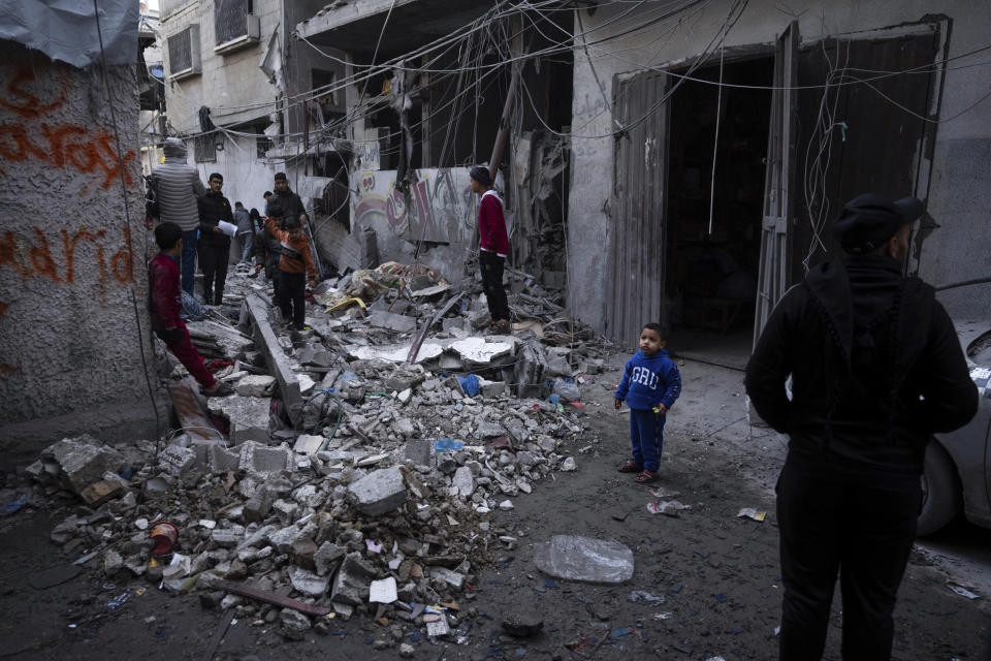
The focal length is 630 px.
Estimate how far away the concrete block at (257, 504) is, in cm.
350.8
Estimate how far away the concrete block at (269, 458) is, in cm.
409.4
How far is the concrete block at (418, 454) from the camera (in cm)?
450.4
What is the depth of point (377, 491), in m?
3.309
